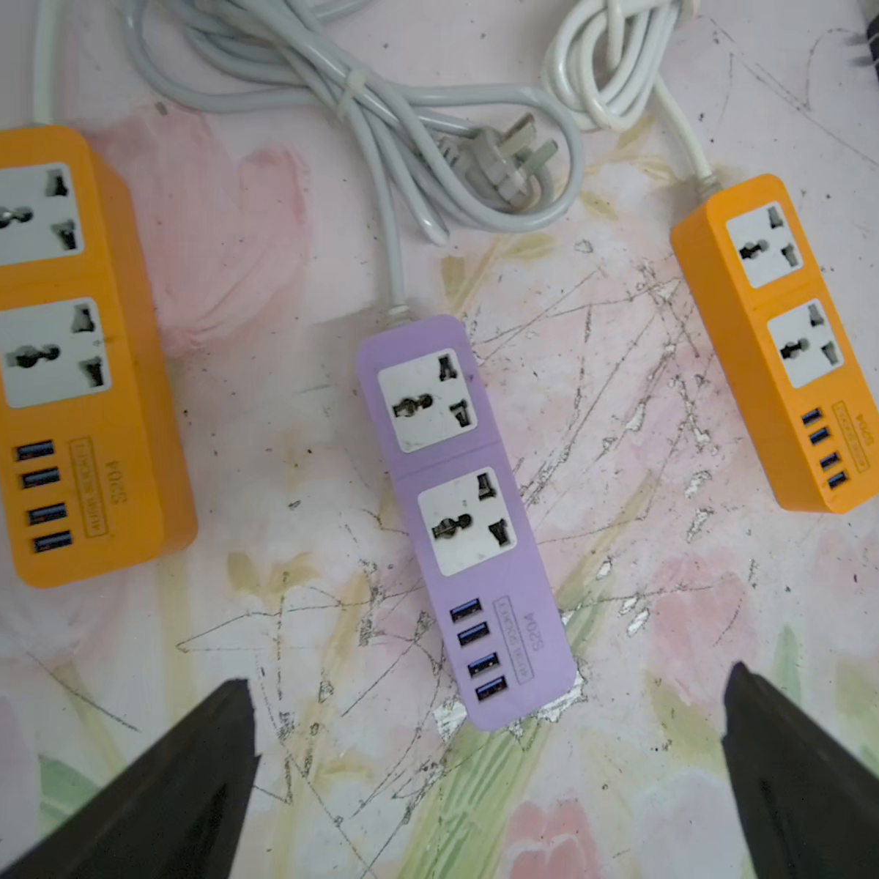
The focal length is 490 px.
Quick question, how long is the yellow plug located at 748,264?
15.7 centimeters
Give me the range from the camera to the yellow plug located at 748,264.
24.0 centimeters
